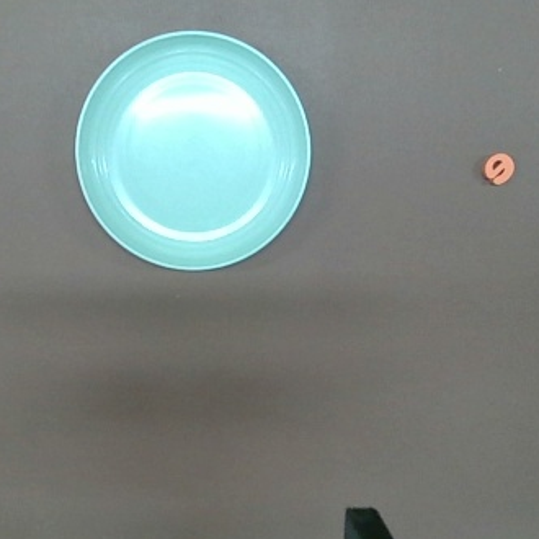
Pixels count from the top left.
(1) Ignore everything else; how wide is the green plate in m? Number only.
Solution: 0.196
